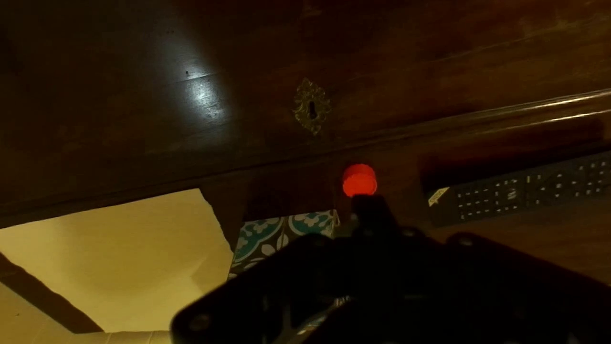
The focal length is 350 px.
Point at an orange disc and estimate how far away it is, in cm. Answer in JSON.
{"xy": [359, 180], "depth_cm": 33.0}
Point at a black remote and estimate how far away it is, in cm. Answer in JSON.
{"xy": [520, 188], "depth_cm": 30.2}
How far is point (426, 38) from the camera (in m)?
0.263
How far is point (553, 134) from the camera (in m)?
0.303
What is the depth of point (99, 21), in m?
0.274
